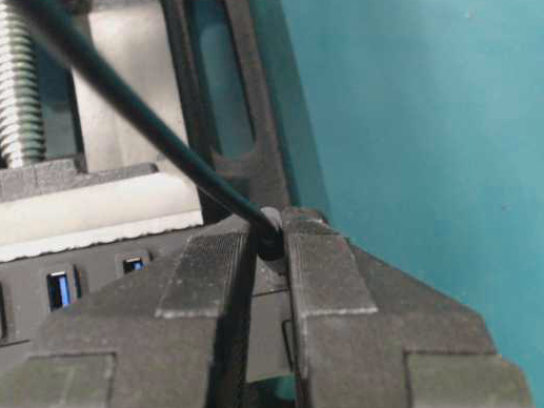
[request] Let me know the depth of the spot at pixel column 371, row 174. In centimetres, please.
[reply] 26.4 centimetres
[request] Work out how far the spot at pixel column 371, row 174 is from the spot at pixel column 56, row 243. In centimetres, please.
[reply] 12.3 centimetres
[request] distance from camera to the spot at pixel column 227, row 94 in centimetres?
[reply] 26.8 centimetres
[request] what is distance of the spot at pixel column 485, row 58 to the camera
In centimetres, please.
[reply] 27.5 centimetres
